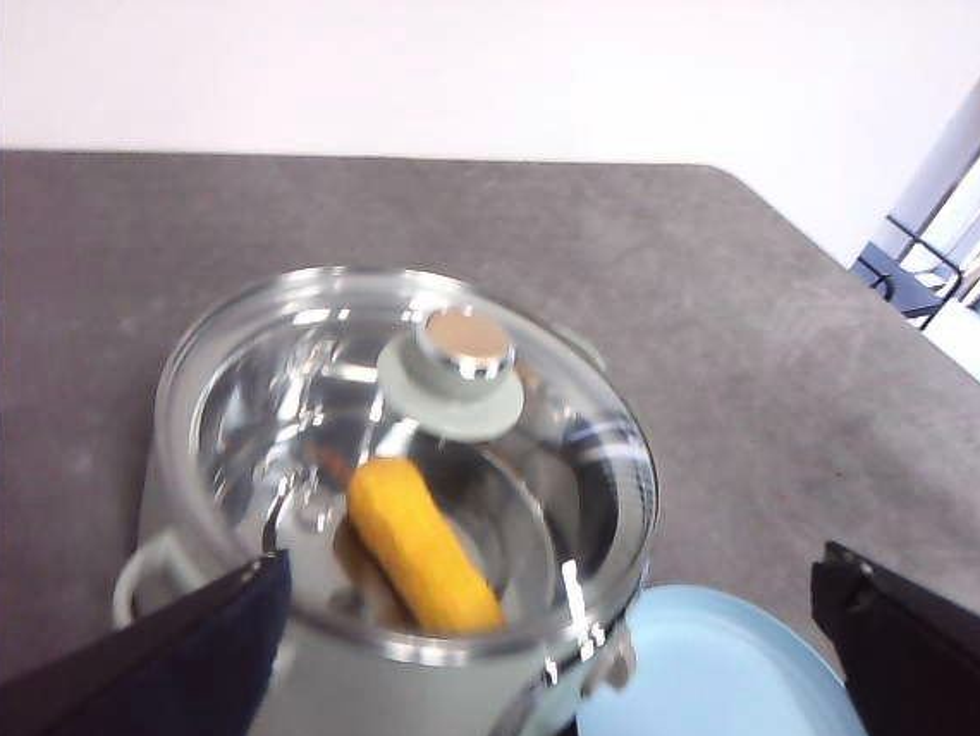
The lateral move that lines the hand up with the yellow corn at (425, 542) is 2.7 inches left.
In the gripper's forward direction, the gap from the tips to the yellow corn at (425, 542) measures 9.5 inches.
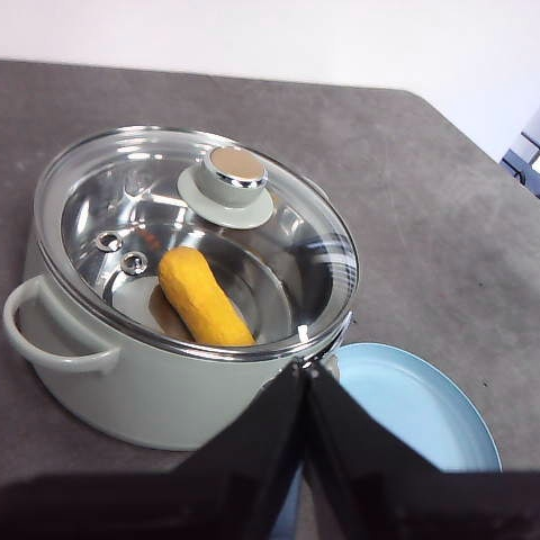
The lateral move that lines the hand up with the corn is 3.2 inches left.
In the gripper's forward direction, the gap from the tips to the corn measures 10.2 inches.
